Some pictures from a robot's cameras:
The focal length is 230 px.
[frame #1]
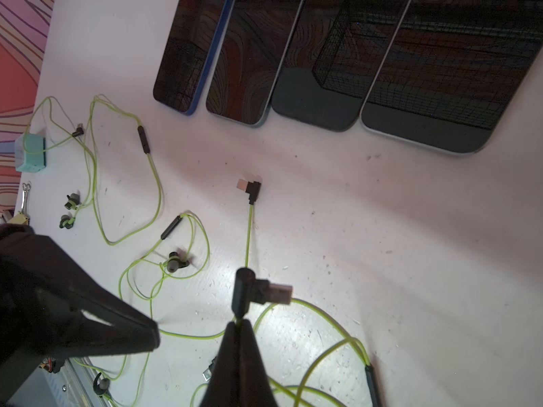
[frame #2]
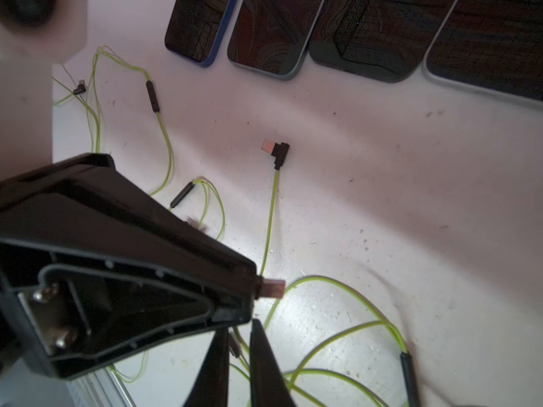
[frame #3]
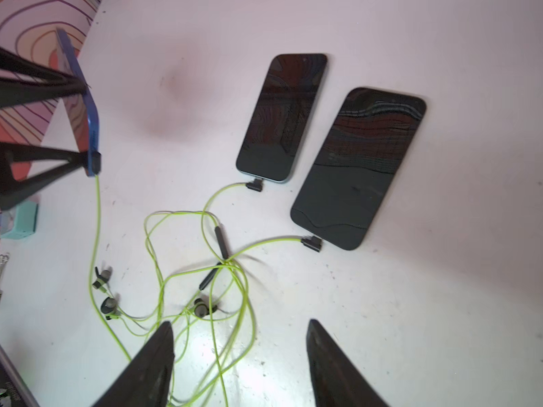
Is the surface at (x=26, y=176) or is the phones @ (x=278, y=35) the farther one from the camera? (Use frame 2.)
The phones @ (x=278, y=35)
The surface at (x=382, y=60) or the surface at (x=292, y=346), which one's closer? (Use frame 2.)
The surface at (x=382, y=60)
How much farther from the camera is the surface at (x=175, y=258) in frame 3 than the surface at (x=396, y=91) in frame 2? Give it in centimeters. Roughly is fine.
12cm
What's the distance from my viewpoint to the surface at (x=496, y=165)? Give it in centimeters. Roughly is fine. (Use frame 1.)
15cm
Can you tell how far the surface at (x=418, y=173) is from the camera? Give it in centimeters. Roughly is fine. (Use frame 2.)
16cm
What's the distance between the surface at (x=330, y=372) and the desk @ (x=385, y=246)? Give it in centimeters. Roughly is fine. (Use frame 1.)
10cm
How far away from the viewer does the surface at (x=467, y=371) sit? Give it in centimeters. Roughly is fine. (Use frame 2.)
15cm
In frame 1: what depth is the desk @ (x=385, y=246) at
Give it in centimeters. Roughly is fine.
17cm
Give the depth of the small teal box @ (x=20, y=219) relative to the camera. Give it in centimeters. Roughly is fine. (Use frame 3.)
37cm
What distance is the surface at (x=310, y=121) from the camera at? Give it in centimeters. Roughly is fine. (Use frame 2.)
18cm
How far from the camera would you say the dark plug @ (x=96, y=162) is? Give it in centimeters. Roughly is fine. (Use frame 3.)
19cm
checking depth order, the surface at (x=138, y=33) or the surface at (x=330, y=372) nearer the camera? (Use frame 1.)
The surface at (x=330, y=372)
